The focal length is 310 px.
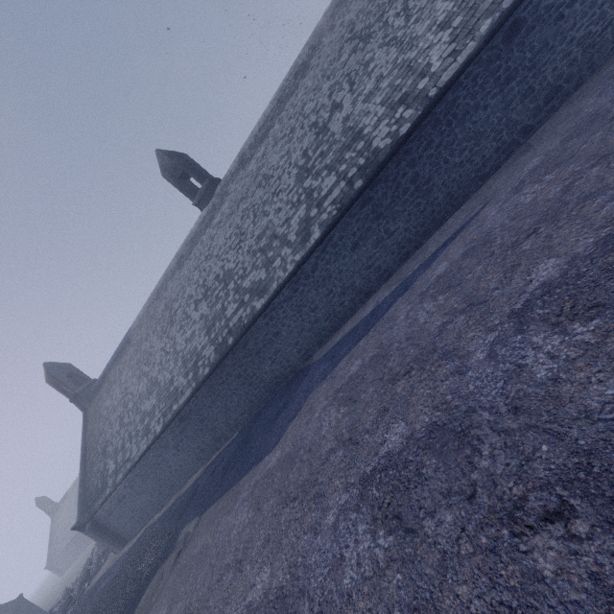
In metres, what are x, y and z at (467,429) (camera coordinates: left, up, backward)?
(-1.96, -1.49, -3.74)

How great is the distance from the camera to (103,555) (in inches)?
909

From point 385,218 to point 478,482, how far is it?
8.72 m

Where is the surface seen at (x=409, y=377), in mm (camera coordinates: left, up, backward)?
(-1863, -1286, -5598)

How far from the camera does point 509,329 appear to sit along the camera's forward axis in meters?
4.30

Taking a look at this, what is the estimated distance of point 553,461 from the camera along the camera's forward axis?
2.73 m

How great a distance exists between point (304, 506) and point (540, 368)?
4465 millimetres

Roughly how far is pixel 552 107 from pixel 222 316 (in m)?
13.4

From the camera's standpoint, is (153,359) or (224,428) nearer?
(224,428)

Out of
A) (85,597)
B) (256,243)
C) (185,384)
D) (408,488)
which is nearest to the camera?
(408,488)

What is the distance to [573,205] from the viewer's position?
199 inches

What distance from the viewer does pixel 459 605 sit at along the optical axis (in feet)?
8.46

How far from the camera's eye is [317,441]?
6.92 m

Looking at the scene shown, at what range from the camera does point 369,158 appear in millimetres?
10031

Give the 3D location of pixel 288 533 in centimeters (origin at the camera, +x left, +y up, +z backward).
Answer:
(33, -398, -538)

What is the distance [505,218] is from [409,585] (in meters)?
6.90

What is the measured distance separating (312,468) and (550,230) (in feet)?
20.1

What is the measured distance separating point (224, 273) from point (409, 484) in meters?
12.6

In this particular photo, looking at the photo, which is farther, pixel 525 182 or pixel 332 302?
pixel 332 302

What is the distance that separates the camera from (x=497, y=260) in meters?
5.84

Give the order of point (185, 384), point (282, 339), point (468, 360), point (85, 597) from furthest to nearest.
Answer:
point (85, 597)
point (185, 384)
point (282, 339)
point (468, 360)

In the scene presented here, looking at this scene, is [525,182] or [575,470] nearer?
[575,470]

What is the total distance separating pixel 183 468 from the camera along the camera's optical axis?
53.6ft
